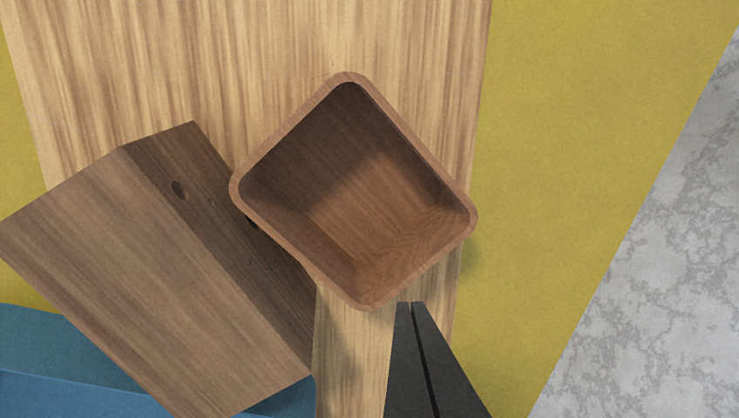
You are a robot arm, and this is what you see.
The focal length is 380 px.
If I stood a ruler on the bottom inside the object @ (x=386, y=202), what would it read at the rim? 54mm
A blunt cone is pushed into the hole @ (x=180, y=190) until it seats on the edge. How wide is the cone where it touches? 10mm
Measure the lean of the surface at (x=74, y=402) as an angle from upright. 90 deg
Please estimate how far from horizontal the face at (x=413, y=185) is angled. 0 deg
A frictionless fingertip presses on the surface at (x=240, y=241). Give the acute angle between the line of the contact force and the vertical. 90 deg
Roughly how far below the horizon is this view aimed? 69 deg
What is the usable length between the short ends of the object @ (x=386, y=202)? 98mm
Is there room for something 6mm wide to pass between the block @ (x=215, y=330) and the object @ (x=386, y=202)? yes
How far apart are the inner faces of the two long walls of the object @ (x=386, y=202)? 79mm
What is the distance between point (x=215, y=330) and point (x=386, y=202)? 125mm
